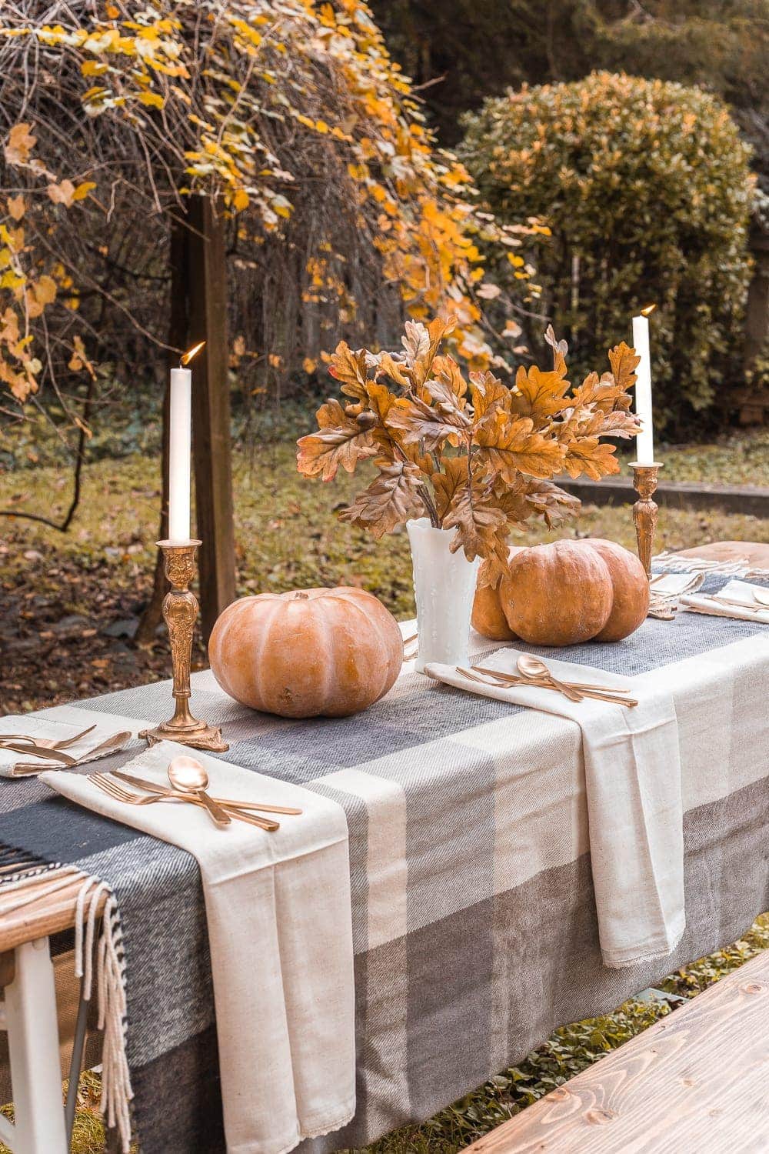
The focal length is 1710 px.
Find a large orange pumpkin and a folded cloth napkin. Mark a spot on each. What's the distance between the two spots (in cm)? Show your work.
Large orange pumpkin: at (306, 651), depth ≈ 206.8 cm
Folded cloth napkin: at (618, 801), depth ≈ 213.0 cm
Offset across the image ≈ 42.9 cm
Depth offset = 213.0 - 206.8 = 6.2 cm
Total distance = sqrt(offset across the image^2 + depth offset^2) = sqrt(42.9^2 + 6.2^2) = 43.3 cm
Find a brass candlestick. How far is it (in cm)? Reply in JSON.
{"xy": [184, 650], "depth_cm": 199.7}
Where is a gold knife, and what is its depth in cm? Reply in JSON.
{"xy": [218, 800], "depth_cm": 182.6}
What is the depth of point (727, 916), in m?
2.45
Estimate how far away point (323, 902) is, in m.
1.80
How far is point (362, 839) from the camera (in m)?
1.86
